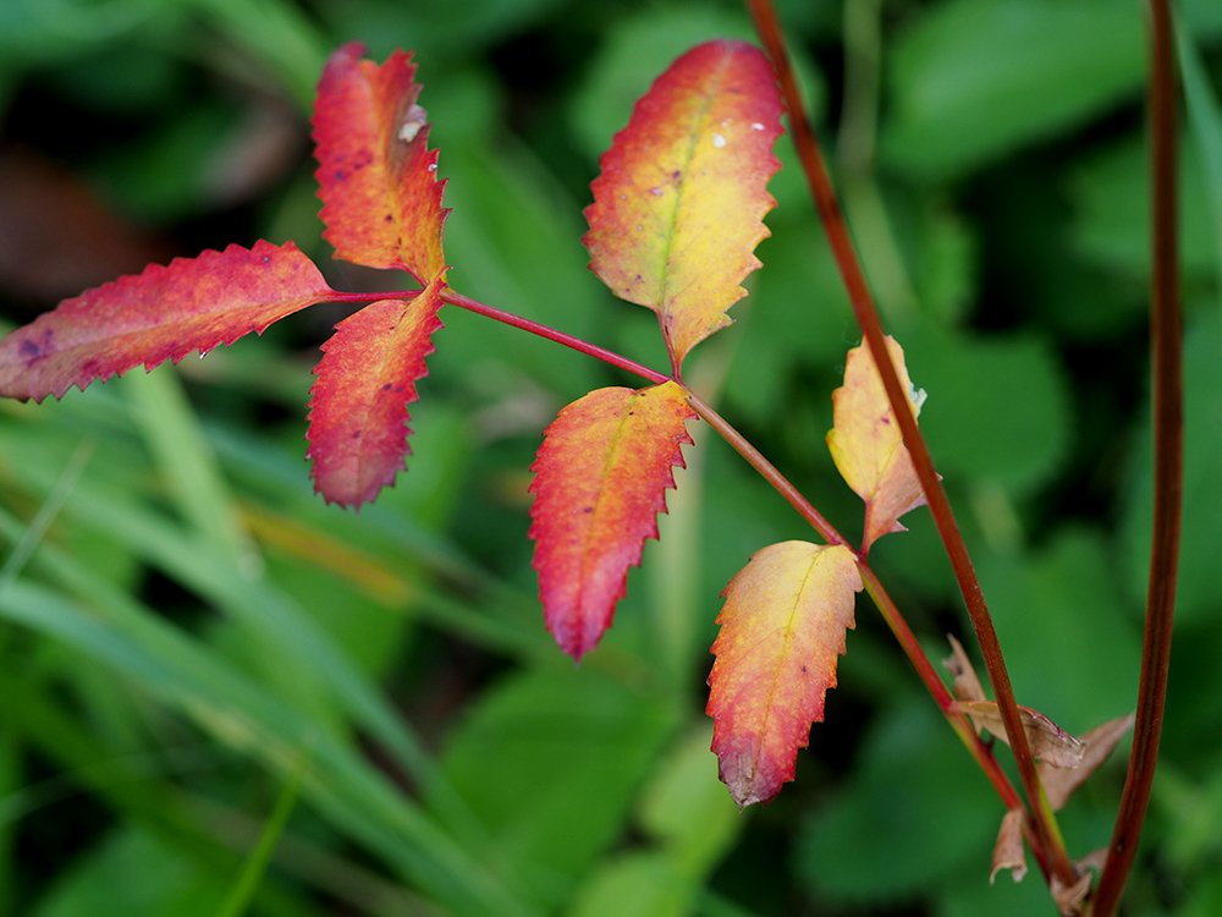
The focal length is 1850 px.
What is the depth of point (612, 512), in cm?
17.7
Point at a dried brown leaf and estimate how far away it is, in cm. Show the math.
Pixel: (1034, 729)
Edge pixels: (958, 702), (1082, 756)
Apparent span = √((1082 - 958)² + (756 - 702)²) = 135 px
Real span ≈ 1.4 cm
Distance from the camera = focal length · real span / apparent span = 1850 · 1.4 / 135 = 19.2 cm
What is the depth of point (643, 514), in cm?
17.7
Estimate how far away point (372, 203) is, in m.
0.20
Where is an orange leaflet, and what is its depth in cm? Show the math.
Pixel: (689, 191)
Edge pixels: (675, 364), (728, 42)
Apparent span = √((728 - 675)² + (364 - 42)²) = 326 px
Real span ≈ 3.4 cm
Distance from the camera = focal length · real span / apparent span = 1850 · 3.4 / 326 = 19.3 cm
